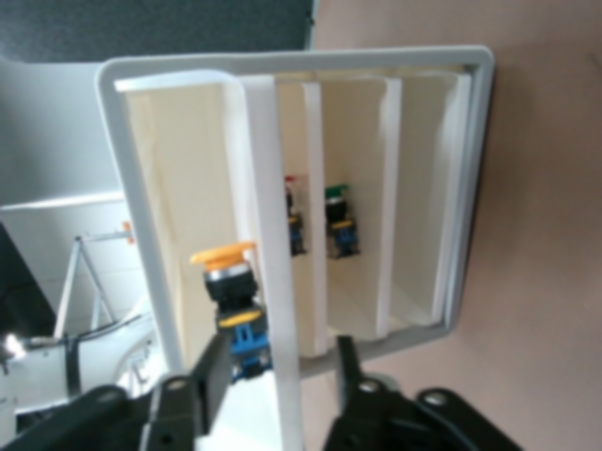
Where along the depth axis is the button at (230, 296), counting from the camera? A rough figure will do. The camera sees the button at (230, 296) at a depth of 223 mm.
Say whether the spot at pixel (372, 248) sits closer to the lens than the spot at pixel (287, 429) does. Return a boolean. false
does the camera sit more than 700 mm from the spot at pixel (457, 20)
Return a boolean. false
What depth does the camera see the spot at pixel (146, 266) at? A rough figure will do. From where the picture was taken, the spot at pixel (146, 266) is about 254 mm away.
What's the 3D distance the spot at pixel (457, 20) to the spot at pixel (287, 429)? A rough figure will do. The spot at pixel (457, 20) and the spot at pixel (287, 429) are 362 mm apart.
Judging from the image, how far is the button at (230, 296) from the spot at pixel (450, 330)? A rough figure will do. The straight-line distance between the button at (230, 296) and the spot at pixel (450, 330) is 268 mm.
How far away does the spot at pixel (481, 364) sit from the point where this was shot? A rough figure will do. Along the camera's viewing axis, the spot at pixel (481, 364) is 360 mm out.
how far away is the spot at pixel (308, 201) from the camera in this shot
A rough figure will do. The camera sees the spot at pixel (308, 201) at a depth of 296 mm.
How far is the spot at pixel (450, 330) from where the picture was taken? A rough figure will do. The spot at pixel (450, 330) sits 388 mm from the camera.
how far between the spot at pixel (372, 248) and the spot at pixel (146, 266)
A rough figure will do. The spot at pixel (372, 248) and the spot at pixel (146, 266) are 204 mm apart.
